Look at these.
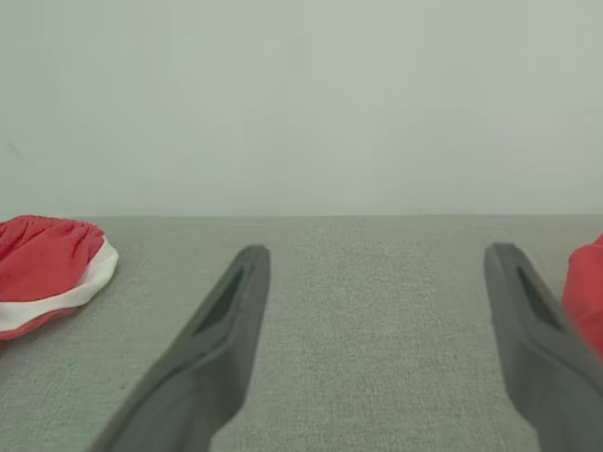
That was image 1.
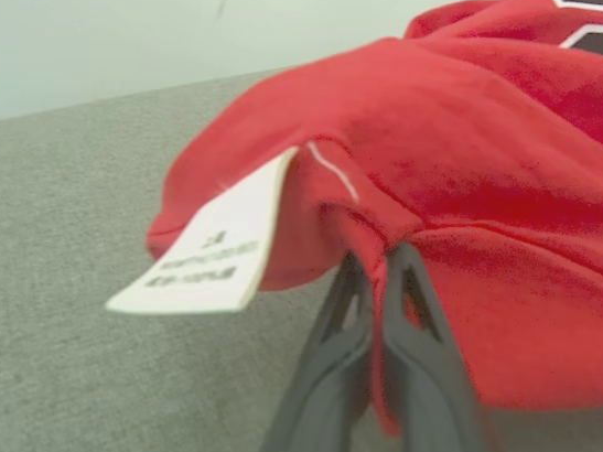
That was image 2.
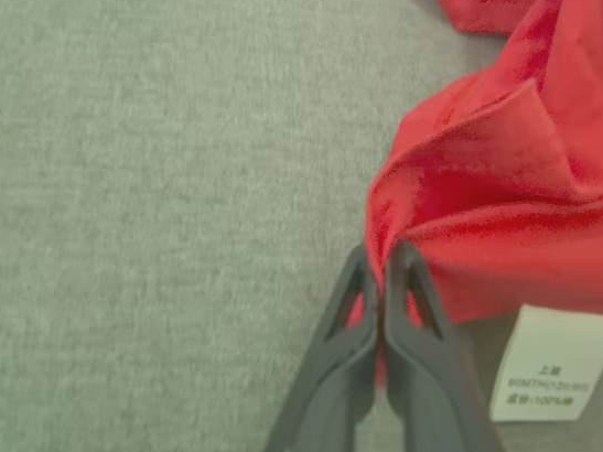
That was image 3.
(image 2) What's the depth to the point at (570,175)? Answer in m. 0.147
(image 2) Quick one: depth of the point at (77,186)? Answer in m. 0.244
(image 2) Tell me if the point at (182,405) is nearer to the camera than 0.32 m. yes
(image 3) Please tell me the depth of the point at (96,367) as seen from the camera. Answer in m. 0.126
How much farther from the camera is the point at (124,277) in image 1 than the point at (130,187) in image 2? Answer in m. 0.139
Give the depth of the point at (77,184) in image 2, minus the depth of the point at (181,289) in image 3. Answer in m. 0.109
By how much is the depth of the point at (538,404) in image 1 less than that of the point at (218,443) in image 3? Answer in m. 0.047
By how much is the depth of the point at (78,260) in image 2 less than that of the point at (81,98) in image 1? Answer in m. 0.406
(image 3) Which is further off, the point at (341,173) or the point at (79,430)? point at (341,173)
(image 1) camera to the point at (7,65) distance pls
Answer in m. 0.601
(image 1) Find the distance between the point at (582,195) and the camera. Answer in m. 0.630
